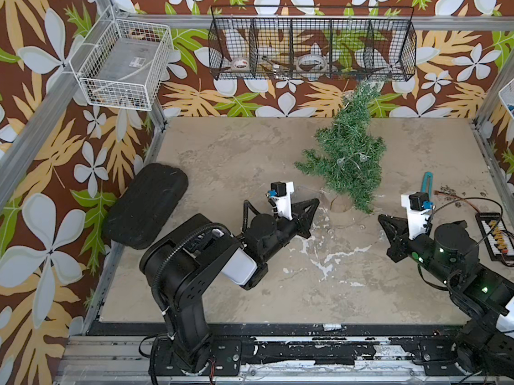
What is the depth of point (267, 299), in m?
0.847
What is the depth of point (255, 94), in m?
1.192
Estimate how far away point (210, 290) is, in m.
0.856
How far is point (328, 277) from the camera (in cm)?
87.9
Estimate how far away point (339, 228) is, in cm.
95.9
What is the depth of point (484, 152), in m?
1.180
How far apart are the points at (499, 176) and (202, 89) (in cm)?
106.7
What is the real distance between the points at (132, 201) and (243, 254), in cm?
49.2
